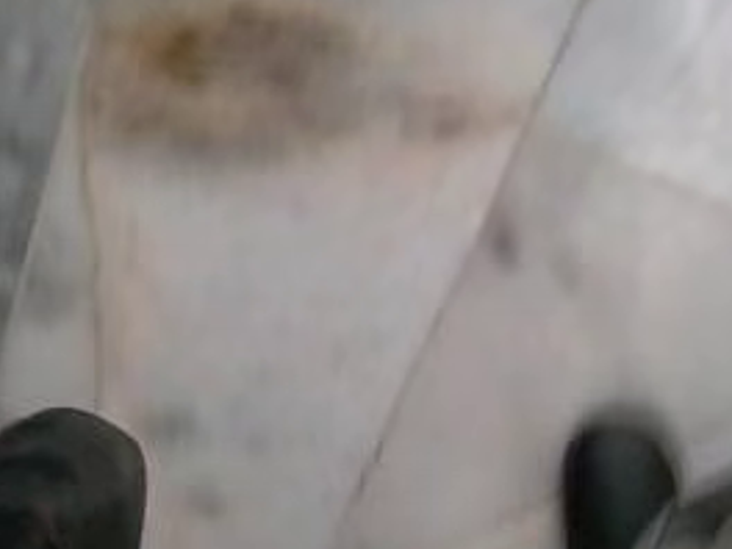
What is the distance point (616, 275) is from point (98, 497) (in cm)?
56.1

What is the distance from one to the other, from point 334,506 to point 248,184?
0.632 feet

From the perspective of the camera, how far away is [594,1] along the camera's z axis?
631 millimetres

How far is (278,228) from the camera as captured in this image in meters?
0.652

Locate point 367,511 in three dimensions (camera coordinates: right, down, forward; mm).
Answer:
(0, 139, 640)

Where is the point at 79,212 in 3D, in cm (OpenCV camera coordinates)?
(-16.8, -3.5, 67.1)

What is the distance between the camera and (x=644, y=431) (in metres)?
0.611

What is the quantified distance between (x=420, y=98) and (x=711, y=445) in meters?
0.255

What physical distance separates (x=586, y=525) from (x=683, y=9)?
0.945 ft

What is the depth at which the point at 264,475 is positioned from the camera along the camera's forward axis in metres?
0.649

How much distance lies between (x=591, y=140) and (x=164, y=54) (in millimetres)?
249

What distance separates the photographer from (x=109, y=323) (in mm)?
666

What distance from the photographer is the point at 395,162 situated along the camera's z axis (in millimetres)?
644

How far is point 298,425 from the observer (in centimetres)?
64.7

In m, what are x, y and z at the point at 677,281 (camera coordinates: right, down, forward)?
(0.173, 0.005, 0.618)

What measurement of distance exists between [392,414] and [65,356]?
199mm

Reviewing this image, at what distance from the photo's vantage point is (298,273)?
0.650 meters

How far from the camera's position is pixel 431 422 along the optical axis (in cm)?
63.6
